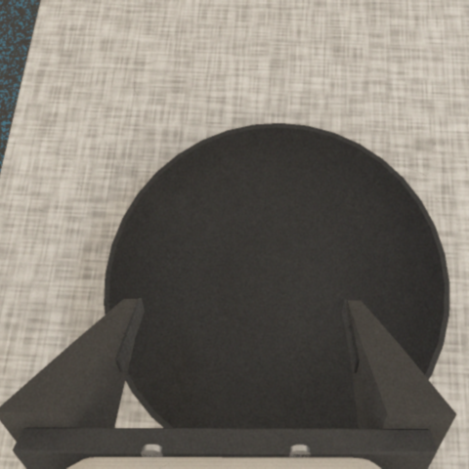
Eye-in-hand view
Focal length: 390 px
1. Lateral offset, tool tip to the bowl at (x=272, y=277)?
0.4 inches to the right
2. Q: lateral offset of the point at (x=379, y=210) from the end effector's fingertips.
3.1 inches to the right
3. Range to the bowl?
10.2 inches
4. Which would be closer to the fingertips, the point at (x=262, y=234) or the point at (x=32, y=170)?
the point at (x=262, y=234)
